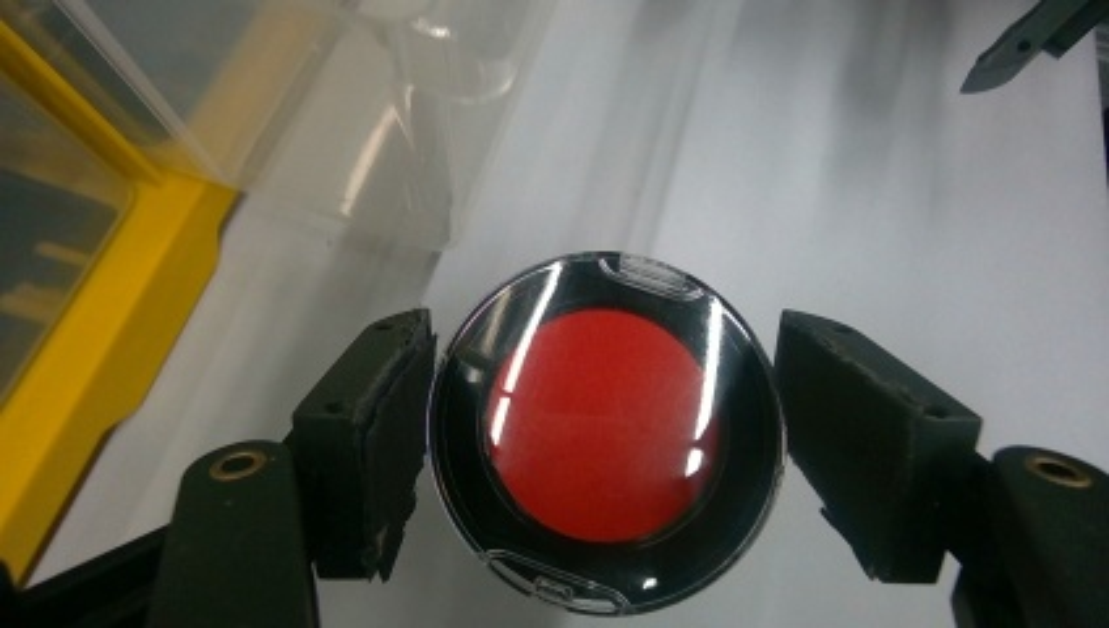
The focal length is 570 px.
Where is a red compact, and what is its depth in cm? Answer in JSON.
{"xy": [605, 446], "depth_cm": 8.5}
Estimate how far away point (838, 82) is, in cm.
22.0
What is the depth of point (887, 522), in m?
0.07
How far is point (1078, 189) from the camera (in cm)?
20.7
